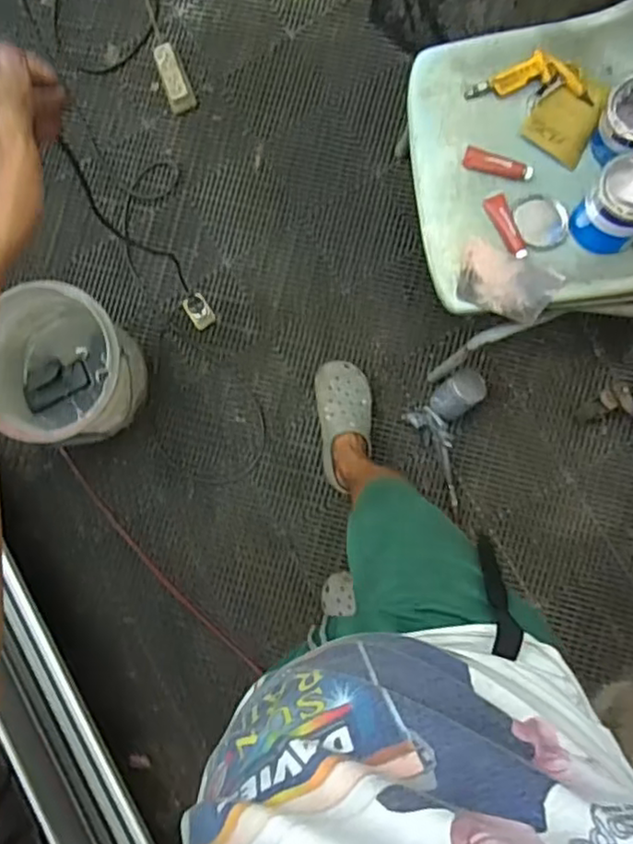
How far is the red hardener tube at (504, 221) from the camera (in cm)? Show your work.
Edge pixels: (492, 195), (518, 257)
Real size ≈ 10.9 cm
Size in pixels = √((518 − 492)² + (257 − 195)²) = 67 px
Focal length ≈ 640 px
Distance from the camera = focal length × real size / size in pixels = 640 × 10.9 / 67 = 104.1 cm
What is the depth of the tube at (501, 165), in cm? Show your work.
Edge pixels: (463, 155), (531, 177)
Real size ≈ 11.7 cm
Size in pixels = √((531 − 463)² + (177 − 155)²) = 71 px
Distance from the camera = focal length × real size / size in pixels = 640 × 11.7 / 71 = 105.5 cm
